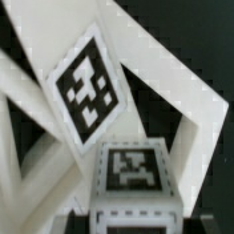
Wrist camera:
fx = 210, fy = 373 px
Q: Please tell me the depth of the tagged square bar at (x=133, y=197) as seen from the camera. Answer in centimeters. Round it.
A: 7 cm
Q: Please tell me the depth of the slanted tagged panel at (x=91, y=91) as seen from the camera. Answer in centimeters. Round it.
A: 10 cm
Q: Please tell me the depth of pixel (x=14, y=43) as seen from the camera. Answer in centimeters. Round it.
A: 18 cm
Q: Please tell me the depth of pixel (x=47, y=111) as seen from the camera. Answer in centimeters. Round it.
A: 11 cm
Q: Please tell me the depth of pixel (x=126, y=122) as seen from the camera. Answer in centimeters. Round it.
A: 10 cm
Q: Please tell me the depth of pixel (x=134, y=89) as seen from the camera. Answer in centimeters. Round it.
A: 20 cm
